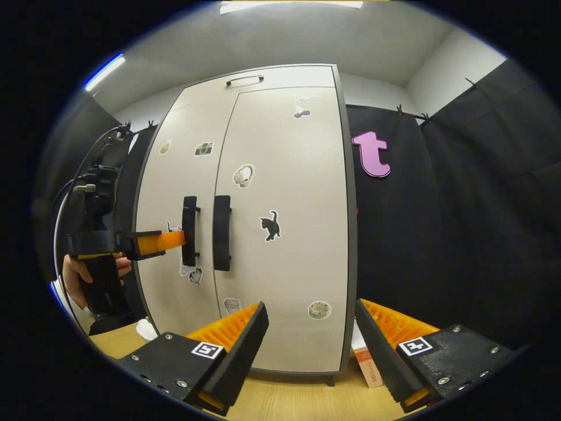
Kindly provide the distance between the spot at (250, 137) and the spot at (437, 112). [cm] Around 107.6 cm.
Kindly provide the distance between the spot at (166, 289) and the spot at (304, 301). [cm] Around 32.6 cm.
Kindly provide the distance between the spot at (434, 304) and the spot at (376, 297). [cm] Around 34.5 cm.
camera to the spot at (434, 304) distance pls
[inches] Around 21.9 in.
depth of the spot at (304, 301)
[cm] Around 29.4 cm.
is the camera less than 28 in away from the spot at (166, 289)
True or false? True.
